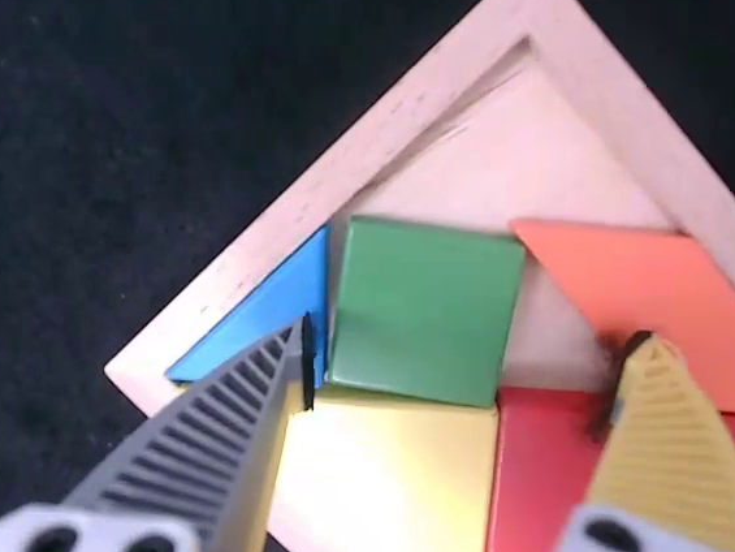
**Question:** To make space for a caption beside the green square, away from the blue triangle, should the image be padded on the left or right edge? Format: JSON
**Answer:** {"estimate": "right"}

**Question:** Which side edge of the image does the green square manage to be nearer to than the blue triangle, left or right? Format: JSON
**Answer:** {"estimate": "right"}

